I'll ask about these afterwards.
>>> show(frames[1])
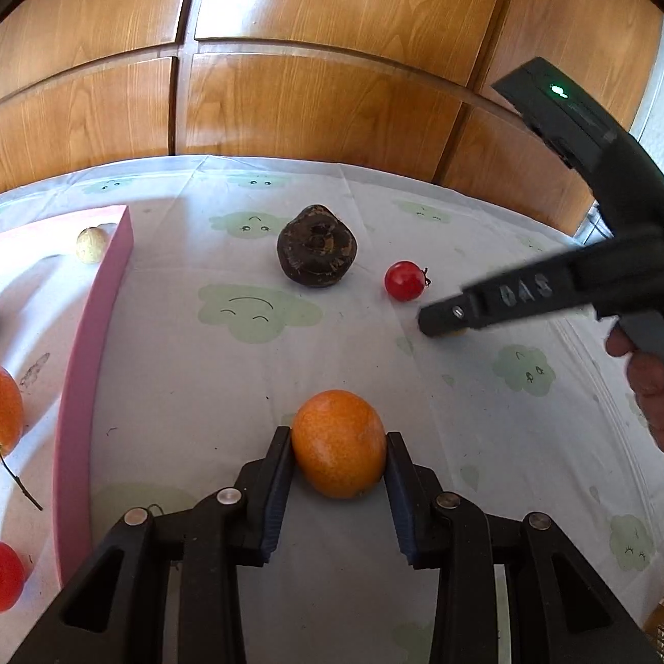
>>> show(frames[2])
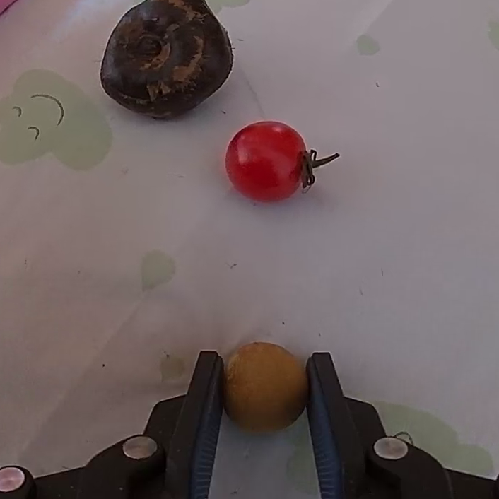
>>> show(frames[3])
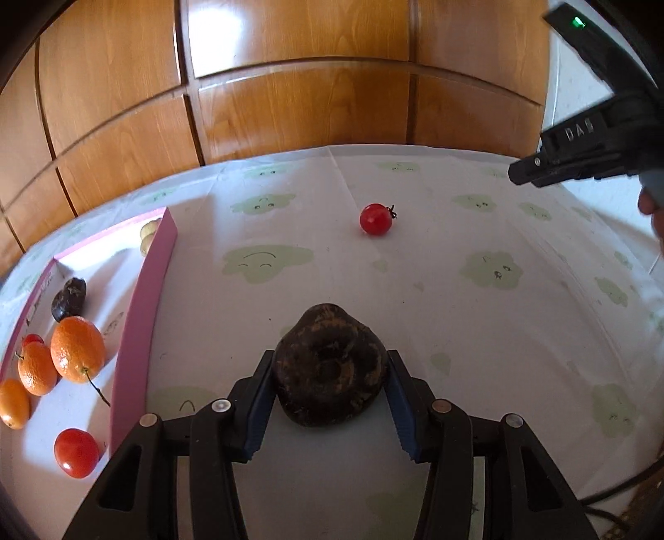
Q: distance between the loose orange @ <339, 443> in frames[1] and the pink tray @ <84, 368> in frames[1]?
10.5 centimeters.
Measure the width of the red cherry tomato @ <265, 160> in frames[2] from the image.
2.9 centimeters.
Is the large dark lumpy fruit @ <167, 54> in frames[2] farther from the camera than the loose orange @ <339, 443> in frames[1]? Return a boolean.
True
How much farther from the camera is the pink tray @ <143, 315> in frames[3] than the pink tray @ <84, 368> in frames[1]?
2.9 centimeters.
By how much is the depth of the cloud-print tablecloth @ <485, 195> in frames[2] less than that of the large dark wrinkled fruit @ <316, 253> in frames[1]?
2.6 centimeters.
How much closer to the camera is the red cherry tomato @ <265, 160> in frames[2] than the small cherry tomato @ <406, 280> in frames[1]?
5.7 centimeters.
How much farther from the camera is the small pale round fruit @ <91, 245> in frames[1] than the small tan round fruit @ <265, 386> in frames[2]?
3.5 centimeters.
